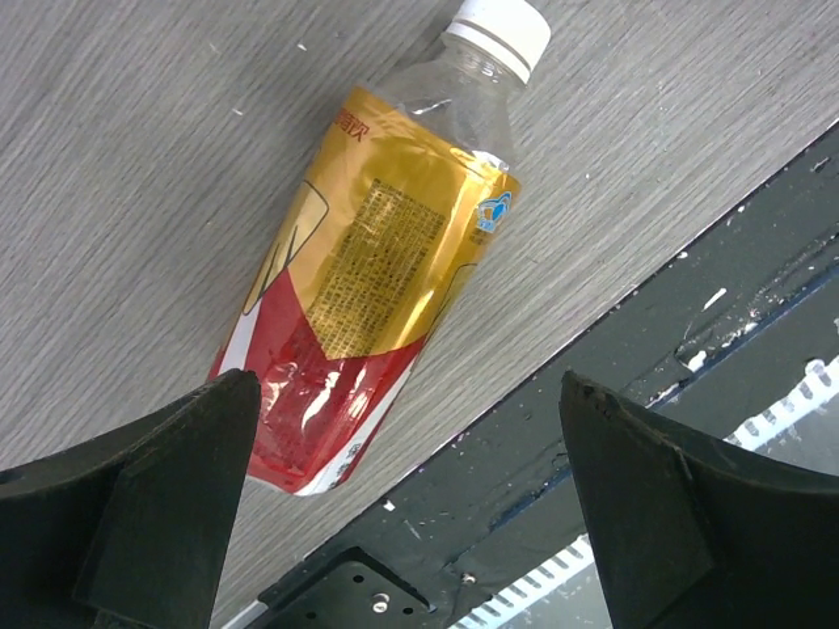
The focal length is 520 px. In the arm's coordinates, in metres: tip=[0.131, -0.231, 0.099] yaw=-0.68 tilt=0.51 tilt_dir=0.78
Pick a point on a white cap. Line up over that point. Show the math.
White cap: at (507, 29)
Where the gripper would land: (405, 345)
Error right in the picture ≈ 0.032 m
Error up in the picture ≈ 0.095 m
Picture right, in the arm's axes = (cos(yaw), sin(yaw)) = (cos(-0.68), sin(-0.68)) = (0.778, -0.629)
Picture up, in the arm's axes = (-sin(yaw), cos(yaw)) = (0.629, 0.778)
Move = error right × picture right + error up × picture up = 0.032 × (0.778, -0.629) + 0.095 × (0.629, 0.778) = (0.085, 0.054) m
New position = tip + move = (0.131, -0.231) + (0.085, 0.054) = (0.216, -0.177) m
Distance to move = √(0.085² + 0.054²) = 0.101 m
Lined up already (within 0.02 m)? 0.101 ≥ 0.02, so no
